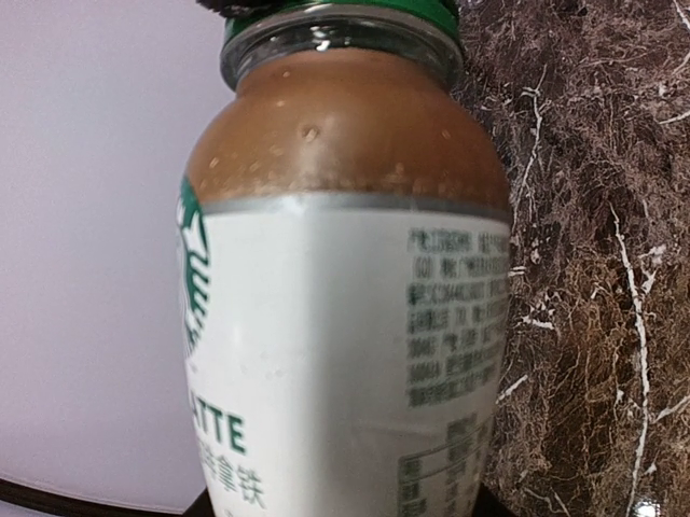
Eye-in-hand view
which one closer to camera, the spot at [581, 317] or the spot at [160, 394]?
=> the spot at [581, 317]
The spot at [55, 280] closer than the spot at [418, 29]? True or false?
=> false
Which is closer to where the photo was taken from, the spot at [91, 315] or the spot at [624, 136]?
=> the spot at [624, 136]
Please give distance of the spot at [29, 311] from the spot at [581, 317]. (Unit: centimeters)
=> roughly 72.9cm
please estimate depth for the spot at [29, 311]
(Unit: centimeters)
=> roughly 44.3cm
